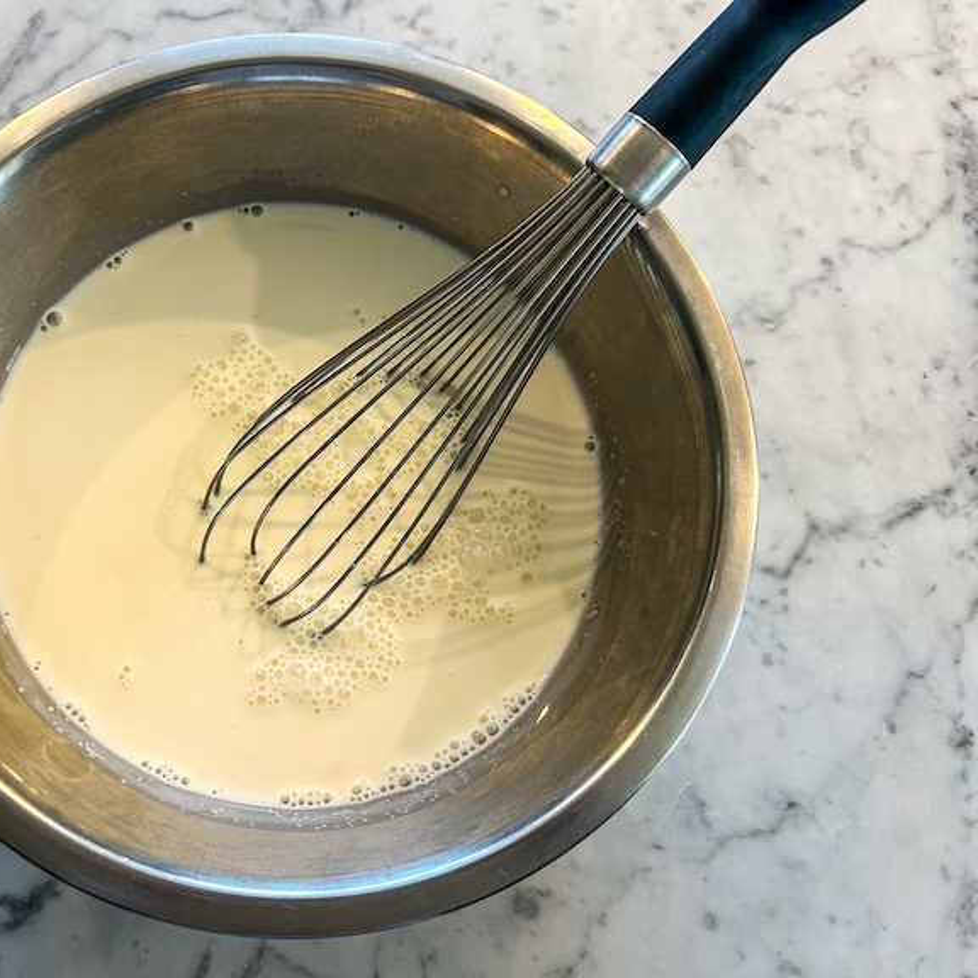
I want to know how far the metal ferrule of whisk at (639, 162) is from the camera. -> 15.8 inches.
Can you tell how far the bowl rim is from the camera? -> 16.9 inches.
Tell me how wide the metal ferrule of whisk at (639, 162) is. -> 0.9 inches.
